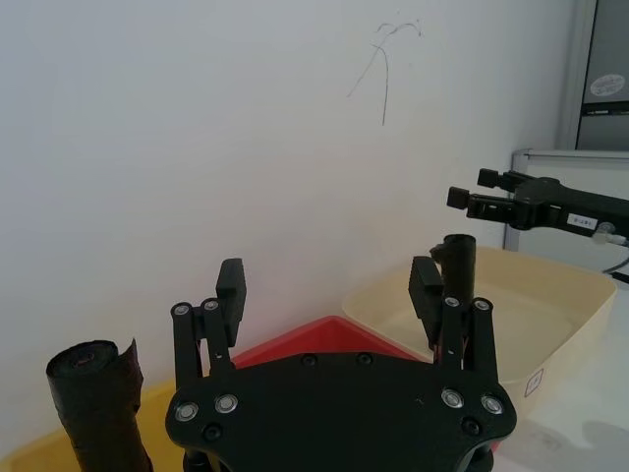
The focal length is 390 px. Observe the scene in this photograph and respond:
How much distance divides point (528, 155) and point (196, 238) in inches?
25.84

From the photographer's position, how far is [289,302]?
0.523 m

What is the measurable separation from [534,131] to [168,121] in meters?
0.784

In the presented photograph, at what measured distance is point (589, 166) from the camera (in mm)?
686

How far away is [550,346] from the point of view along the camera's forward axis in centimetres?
50.9

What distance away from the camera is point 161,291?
400 mm

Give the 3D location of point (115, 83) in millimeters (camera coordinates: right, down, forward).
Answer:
(-175, -136, 338)

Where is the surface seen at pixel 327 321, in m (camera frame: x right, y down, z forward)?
(0.019, 0.115, 0.529)

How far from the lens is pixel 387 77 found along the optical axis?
0.533 meters

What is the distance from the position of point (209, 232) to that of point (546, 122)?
2.709 ft

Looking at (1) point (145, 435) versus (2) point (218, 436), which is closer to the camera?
(2) point (218, 436)

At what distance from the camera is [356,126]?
0.521m

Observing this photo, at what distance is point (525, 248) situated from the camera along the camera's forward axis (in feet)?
2.554

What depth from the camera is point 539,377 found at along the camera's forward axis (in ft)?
1.271

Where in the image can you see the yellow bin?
(161, 425)

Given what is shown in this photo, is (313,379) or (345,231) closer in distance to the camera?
(313,379)

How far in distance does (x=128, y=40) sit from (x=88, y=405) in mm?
300
